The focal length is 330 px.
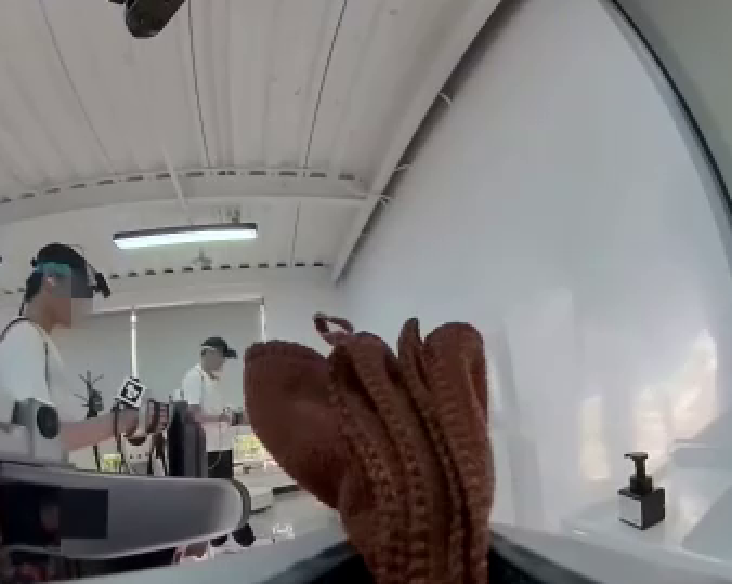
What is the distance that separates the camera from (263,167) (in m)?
2.599

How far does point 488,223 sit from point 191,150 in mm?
2093

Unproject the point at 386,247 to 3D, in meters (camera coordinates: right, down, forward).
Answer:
(0.175, -0.391, 2.898)

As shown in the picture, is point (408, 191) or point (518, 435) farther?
point (408, 191)

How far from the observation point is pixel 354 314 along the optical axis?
3954 mm

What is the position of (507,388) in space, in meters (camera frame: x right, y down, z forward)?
(0.639, 0.425, 1.337)

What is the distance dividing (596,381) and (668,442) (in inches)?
12.34

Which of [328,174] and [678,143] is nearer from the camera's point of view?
[678,143]

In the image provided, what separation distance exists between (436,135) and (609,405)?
188.2 centimetres

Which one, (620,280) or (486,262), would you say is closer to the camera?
(620,280)

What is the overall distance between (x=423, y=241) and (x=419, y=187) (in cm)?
40.4

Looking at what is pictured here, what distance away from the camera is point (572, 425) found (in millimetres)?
966

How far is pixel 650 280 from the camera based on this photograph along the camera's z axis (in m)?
0.744

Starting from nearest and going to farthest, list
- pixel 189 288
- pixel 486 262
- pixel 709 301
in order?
pixel 709 301 < pixel 486 262 < pixel 189 288

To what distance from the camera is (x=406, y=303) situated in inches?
97.96

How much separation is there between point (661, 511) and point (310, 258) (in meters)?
4.202

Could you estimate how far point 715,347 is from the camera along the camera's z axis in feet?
1.759

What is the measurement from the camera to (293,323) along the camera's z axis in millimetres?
4217

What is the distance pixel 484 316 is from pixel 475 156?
2.777 ft

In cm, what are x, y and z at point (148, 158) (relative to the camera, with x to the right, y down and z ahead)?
(-158.4, -100.7, 221.9)

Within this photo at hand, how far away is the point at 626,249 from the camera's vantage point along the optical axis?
0.829 meters

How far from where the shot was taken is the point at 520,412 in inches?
48.96

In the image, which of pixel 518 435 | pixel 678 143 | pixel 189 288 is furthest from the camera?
pixel 189 288
